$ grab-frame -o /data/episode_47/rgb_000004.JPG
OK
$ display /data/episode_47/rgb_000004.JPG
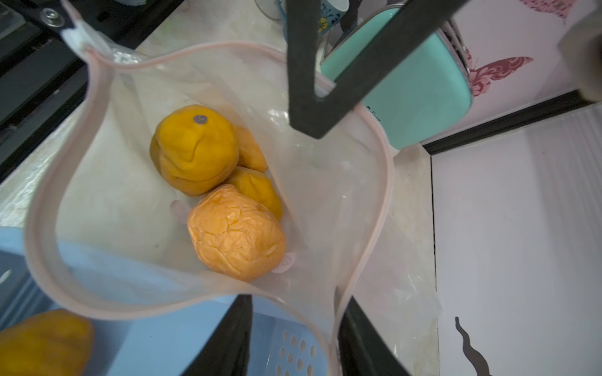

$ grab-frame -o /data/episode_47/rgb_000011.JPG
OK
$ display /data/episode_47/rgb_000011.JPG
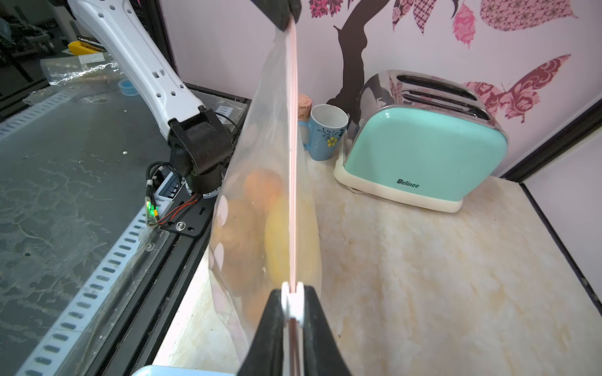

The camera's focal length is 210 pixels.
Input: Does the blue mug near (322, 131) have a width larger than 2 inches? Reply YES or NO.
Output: YES.
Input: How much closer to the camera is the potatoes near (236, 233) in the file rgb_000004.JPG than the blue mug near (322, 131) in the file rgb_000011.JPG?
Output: 10.8 inches.
